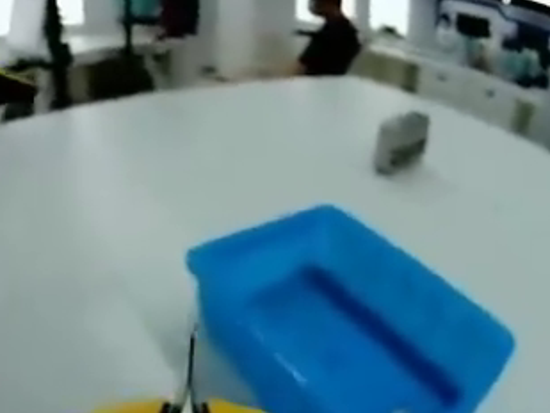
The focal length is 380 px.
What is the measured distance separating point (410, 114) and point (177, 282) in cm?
40.9

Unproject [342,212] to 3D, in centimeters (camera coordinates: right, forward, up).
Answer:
(4.9, 26.8, -0.4)

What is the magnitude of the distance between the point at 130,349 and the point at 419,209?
1.111ft

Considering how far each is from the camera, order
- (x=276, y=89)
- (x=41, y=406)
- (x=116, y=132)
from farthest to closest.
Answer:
(x=276, y=89) → (x=116, y=132) → (x=41, y=406)

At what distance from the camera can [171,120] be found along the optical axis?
0.605 m

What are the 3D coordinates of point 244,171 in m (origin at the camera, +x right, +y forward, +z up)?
(-0.035, 0.446, 0.041)

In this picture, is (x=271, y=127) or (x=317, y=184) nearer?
(x=317, y=184)

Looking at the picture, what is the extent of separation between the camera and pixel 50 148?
46.3 centimetres

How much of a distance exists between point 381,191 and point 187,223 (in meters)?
0.236

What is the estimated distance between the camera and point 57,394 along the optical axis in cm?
16.4

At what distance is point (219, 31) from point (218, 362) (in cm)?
422.6

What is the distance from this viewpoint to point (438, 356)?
211 millimetres

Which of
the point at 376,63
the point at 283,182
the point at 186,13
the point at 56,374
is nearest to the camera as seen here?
the point at 56,374

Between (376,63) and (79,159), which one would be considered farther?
(376,63)

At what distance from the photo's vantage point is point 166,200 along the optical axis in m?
0.368

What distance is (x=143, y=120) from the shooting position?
595 mm

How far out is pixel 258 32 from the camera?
3598mm

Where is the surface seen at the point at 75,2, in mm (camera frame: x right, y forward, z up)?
(-1974, 3167, 2222)

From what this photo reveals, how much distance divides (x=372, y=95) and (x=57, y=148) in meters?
0.792

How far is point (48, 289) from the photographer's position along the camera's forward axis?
23.4 cm

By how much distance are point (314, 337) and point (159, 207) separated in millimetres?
204

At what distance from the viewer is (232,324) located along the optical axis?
189 millimetres

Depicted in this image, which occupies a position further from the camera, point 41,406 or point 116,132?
point 116,132
